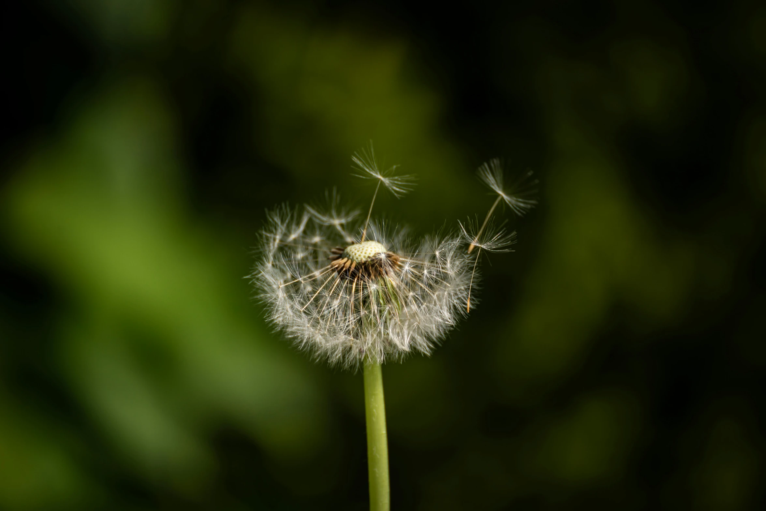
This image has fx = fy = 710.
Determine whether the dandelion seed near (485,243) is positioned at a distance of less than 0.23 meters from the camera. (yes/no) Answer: yes
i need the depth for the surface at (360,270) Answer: approximately 12.1 centimeters
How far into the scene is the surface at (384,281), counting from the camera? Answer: approximately 12.2 centimeters
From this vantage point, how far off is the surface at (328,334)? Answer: approximately 12.8 centimeters
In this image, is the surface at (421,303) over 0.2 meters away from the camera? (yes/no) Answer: no
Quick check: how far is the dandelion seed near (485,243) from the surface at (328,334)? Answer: approximately 3.3 centimeters
